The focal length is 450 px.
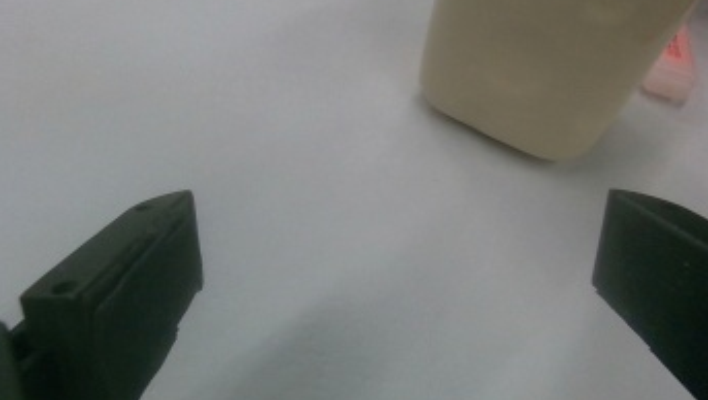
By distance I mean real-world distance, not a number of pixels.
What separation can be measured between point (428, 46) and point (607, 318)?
4.81 inches

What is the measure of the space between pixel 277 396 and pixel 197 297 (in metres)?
0.040

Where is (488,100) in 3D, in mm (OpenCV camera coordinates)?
(54, -40, 178)

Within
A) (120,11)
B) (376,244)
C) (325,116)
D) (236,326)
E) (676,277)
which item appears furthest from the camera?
(120,11)

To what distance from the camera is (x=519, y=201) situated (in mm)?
180

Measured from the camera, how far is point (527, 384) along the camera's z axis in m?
0.136

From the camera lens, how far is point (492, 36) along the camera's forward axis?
15.9cm

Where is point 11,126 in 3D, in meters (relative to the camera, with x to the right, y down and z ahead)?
(-0.137, -0.029, 0.177)

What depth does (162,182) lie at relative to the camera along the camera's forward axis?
6.60 inches

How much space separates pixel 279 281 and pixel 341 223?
0.031m

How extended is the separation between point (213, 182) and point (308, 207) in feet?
0.124

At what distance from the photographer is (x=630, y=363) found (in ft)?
0.470

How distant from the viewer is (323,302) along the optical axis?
14.6 centimetres

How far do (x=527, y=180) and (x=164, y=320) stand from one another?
15.5cm

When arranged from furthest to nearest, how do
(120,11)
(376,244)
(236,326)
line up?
(120,11) > (376,244) > (236,326)

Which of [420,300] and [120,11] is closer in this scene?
[420,300]

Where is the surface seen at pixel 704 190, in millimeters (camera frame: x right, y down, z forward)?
(153, -4, 195)

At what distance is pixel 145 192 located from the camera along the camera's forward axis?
16.4 centimetres

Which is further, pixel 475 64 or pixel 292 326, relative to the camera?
pixel 475 64

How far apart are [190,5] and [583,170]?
21.8 cm

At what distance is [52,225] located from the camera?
0.152m

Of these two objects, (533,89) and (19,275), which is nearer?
(19,275)

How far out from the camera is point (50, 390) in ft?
0.196
